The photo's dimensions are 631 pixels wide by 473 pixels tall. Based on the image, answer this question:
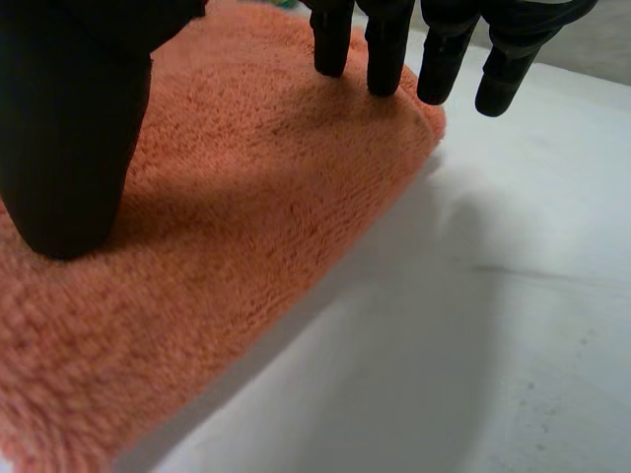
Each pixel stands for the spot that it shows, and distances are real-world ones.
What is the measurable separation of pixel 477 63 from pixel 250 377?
19.69 inches

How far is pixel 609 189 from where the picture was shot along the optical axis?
228 millimetres

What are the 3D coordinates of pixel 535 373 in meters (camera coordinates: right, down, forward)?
(0.069, 0.043, 0.119)

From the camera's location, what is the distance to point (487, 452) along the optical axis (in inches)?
3.86

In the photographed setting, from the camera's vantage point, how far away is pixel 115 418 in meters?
0.080

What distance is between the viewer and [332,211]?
0.442 feet

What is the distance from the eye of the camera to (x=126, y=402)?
82 millimetres

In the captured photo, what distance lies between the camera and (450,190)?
0.672ft

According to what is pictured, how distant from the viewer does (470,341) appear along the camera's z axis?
12.6 cm

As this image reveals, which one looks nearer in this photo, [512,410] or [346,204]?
[512,410]

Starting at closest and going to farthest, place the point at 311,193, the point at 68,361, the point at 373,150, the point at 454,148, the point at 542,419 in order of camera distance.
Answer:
the point at 68,361 → the point at 542,419 → the point at 311,193 → the point at 373,150 → the point at 454,148

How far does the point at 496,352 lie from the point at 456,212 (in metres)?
0.082

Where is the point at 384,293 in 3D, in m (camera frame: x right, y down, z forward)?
(0.026, 0.021, 0.140)

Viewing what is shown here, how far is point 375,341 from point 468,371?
1.15 inches

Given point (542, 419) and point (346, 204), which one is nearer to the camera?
point (542, 419)

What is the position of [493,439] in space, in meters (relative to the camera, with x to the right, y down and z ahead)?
(0.048, 0.054, 0.101)

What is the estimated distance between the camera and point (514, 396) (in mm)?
112

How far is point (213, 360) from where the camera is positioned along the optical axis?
105mm

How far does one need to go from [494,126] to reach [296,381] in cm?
26.1

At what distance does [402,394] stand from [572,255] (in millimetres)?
115

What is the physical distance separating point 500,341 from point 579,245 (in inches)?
3.32

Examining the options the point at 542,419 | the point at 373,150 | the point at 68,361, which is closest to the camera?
the point at 68,361

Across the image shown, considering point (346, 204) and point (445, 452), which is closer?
point (445, 452)
